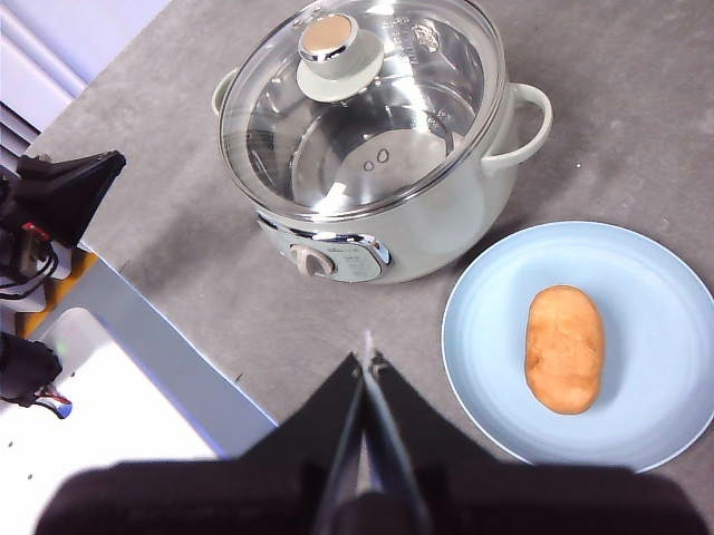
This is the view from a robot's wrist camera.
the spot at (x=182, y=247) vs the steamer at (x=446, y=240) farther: spot at (x=182, y=247)
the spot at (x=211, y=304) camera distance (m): 0.525
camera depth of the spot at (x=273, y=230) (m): 0.402
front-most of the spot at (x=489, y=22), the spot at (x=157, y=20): spot at (x=489, y=22)
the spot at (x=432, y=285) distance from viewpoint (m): 0.459
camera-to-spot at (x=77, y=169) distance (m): 0.404
